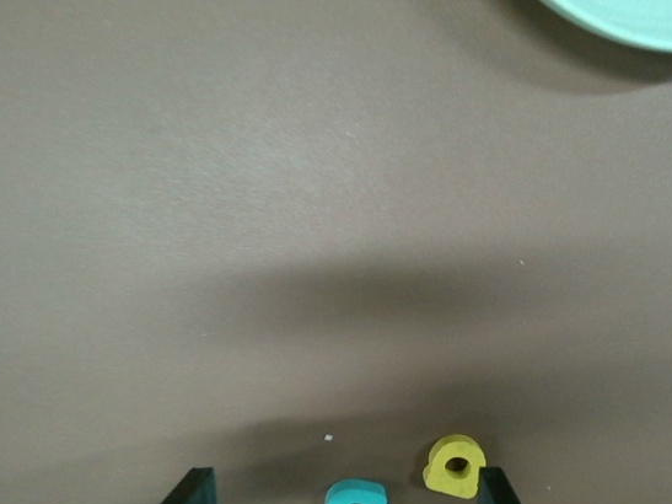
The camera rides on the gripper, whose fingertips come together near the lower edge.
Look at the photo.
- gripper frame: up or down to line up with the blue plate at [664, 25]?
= up
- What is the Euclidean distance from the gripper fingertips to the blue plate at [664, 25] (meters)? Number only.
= 0.212
